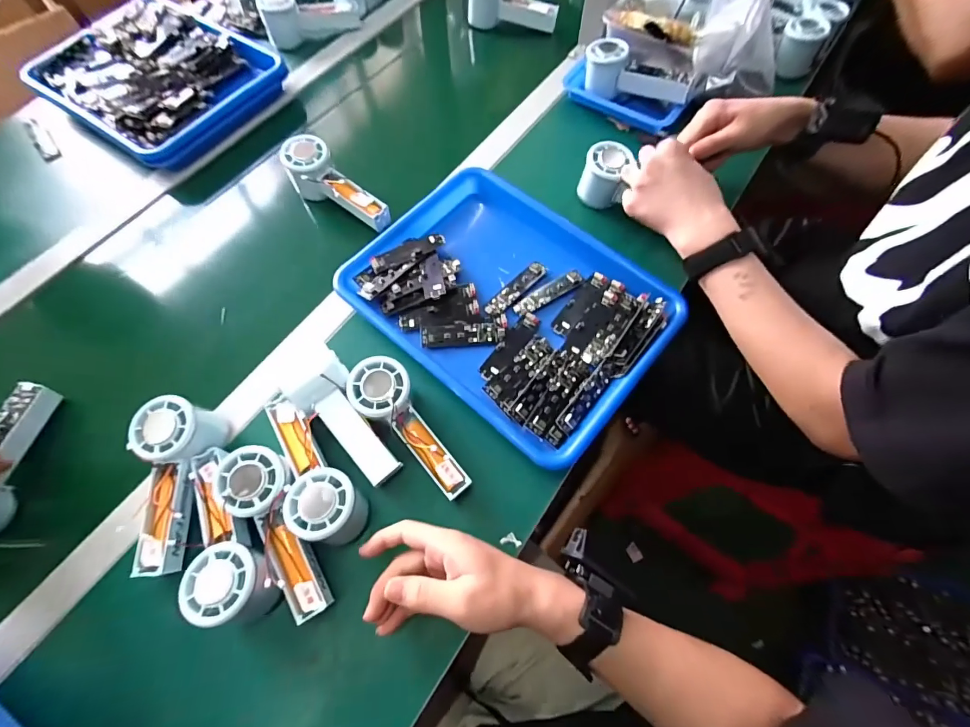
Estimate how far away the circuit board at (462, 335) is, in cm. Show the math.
Endpoints: (420, 335), (505, 331)
Real span ≈ 9.4 cm
Apparent span = √((505 - 420)² + (335 - 331)²) = 85 px
Focal length ≈ 420 px
Distance from the camera = focal length × real span / apparent span = 420 × 9.4 / 85 = 46.4 cm
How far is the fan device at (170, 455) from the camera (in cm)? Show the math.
Endpoints: (193, 404), (130, 577)
Real span ≈ 16.6 cm
Apparent span = √((193 - 130)² + (577 - 404)²) = 184 px
Distance from the camera = focal length × real span / apparent span = 420 × 16.6 / 184 = 37.9 cm
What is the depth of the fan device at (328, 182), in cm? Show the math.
Endpoints: (286, 139), (378, 232)
Real span ≈ 16.9 cm
Apparent span = √((378 - 286)² + (232 - 139)²) = 131 px
Distance from the camera = focal length × real span / apparent span = 420 × 16.9 / 131 = 54.2 cm
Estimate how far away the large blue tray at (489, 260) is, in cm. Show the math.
Endpoints: (402, 215), (622, 404)
Real span ≈ 33.1 cm
Apparent span = √((622 - 402)² + (404 - 215)²) = 290 px
Distance from the camera = focal length × real span / apparent span = 420 × 33.1 / 290 = 47.9 cm
